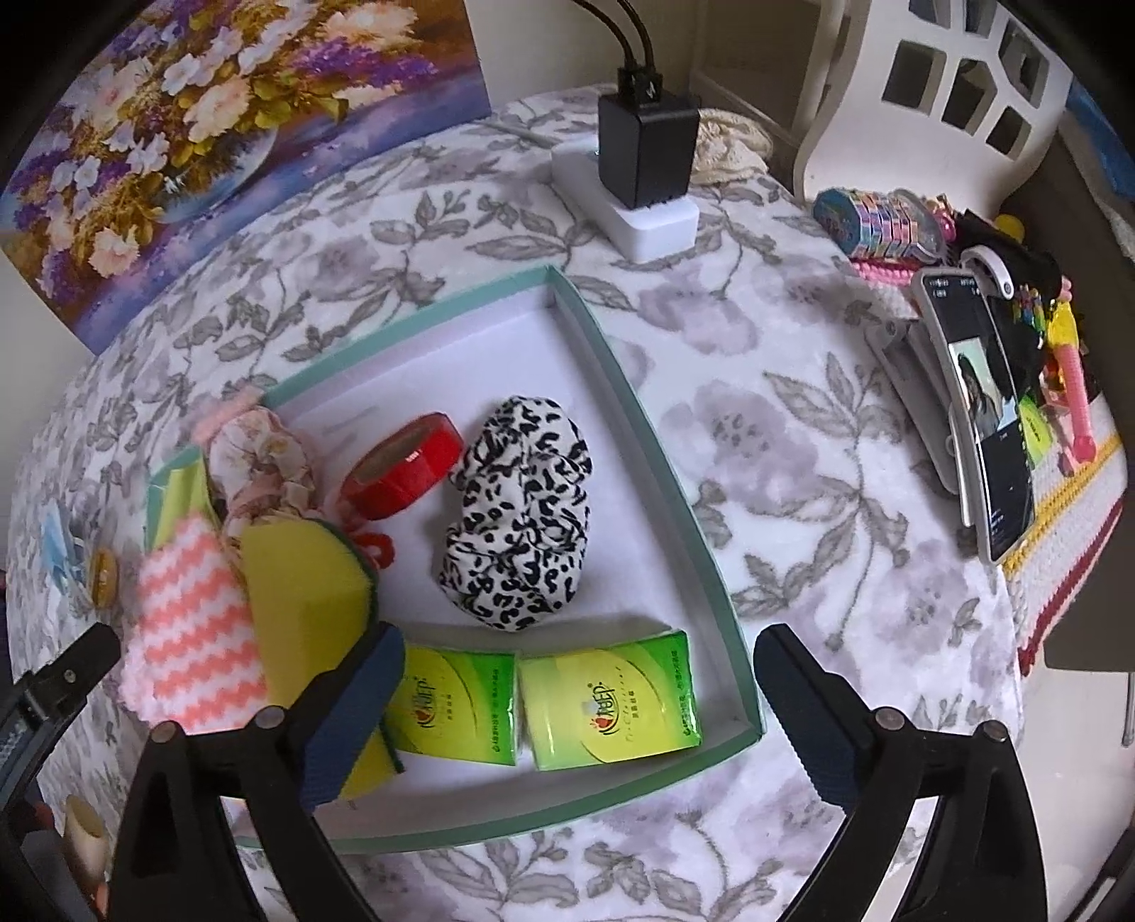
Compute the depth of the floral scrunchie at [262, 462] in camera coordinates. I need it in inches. roughly 6.5 in
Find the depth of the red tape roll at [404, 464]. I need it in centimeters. roughly 15.2 cm
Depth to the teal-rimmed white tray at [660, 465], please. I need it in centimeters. roughly 17.1 cm
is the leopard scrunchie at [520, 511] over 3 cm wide yep
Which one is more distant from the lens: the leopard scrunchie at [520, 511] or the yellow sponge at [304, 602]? the leopard scrunchie
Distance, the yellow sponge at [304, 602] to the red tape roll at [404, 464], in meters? roughly 0.064 m
